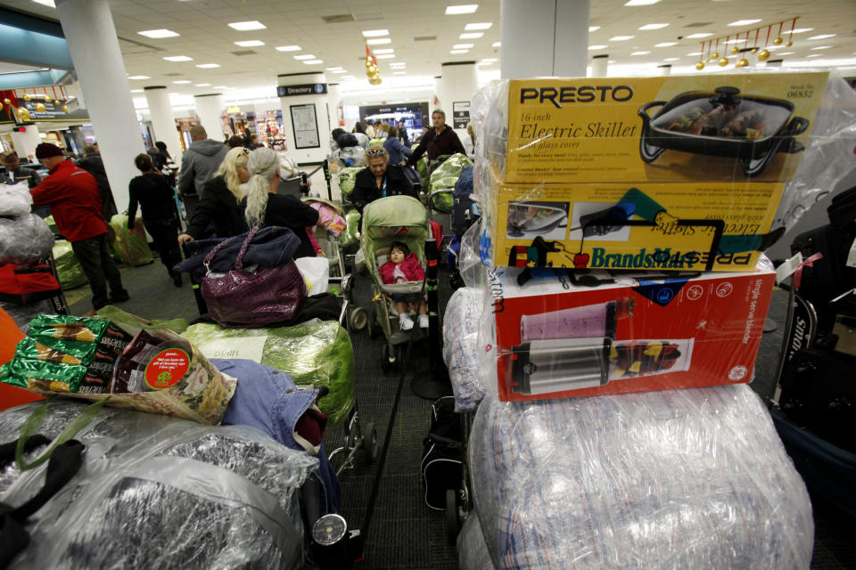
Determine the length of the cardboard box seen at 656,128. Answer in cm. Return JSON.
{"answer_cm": 51}
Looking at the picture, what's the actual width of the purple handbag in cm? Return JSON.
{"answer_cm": 33}
